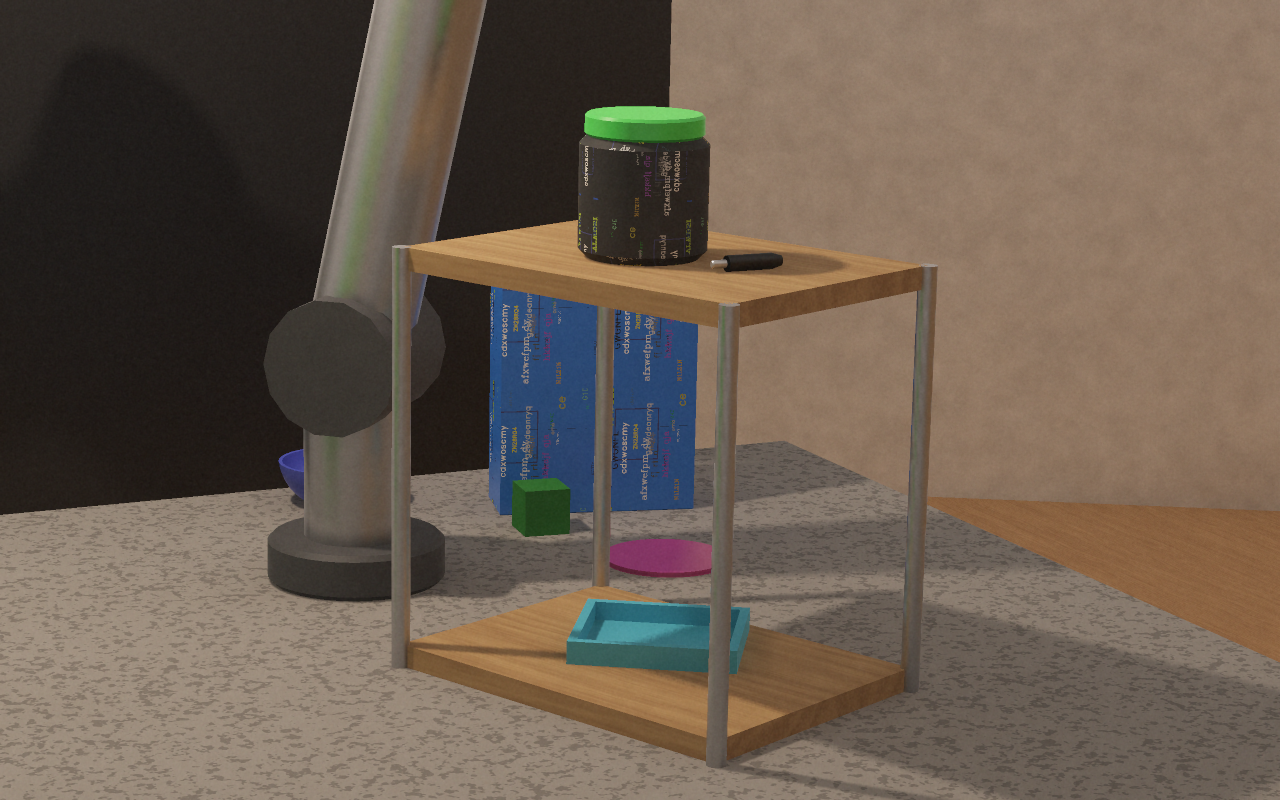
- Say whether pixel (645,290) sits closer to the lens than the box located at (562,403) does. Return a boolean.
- true
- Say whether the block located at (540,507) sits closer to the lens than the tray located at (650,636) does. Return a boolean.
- false
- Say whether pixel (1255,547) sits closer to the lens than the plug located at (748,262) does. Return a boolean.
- false
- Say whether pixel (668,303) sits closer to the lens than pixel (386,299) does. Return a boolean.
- true
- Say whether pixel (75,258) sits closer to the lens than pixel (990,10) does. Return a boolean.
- true
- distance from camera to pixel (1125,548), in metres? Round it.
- 5.3 meters
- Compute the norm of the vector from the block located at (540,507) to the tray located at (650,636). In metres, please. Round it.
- 0.3 meters
